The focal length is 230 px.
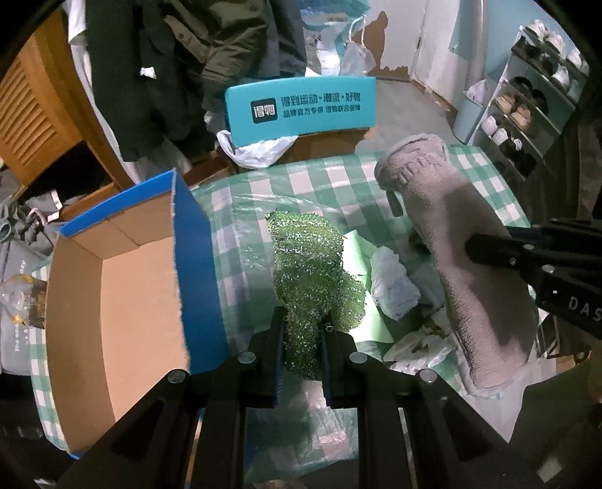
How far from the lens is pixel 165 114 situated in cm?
38.3

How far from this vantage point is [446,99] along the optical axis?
113.4 centimetres

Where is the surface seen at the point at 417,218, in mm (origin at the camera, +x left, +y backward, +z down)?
(-81, -143, -24)

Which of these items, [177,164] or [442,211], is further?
[177,164]

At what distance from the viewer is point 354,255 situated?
0.940 feet

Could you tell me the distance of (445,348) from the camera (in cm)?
19.4

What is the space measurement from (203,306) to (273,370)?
0.487ft

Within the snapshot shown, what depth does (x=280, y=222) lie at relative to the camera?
0.392ft

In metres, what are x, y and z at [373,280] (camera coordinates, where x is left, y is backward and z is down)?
(-0.087, -0.260, 0.032)

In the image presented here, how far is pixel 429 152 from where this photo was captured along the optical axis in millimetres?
148

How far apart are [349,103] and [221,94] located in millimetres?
279

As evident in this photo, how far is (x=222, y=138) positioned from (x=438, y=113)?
1.468m

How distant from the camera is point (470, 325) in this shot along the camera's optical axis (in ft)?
0.348

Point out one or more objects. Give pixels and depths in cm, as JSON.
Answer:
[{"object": "open cardboard box", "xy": [124, 285], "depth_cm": 26.9}, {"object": "desk", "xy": [240, 210], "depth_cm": 30.3}]

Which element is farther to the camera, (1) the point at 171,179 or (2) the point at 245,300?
(2) the point at 245,300

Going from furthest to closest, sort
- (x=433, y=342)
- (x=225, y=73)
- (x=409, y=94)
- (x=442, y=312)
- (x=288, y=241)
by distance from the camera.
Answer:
(x=409, y=94), (x=225, y=73), (x=442, y=312), (x=433, y=342), (x=288, y=241)

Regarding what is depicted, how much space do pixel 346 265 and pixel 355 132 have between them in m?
0.414

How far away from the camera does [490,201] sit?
0.336 metres
